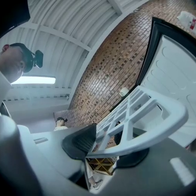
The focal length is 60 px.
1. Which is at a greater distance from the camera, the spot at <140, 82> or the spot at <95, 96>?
The spot at <95, 96>
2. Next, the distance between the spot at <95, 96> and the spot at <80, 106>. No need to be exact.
Roughly 0.7 meters
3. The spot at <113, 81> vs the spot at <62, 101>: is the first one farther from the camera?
No
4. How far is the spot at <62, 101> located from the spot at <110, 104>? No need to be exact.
Roughly 1.9 meters
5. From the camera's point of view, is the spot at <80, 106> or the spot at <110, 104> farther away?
The spot at <80, 106>
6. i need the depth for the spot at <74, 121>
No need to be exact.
Roughly 2.0 meters
